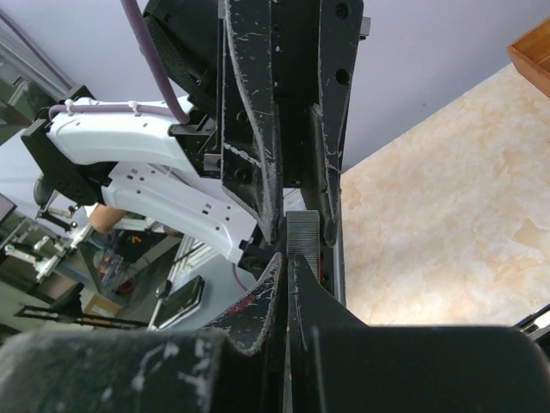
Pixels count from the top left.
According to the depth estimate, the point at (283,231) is 154 millimetres from the camera.
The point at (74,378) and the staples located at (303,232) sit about 115 millimetres from each other.
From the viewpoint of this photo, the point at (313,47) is 190 millimetres away.
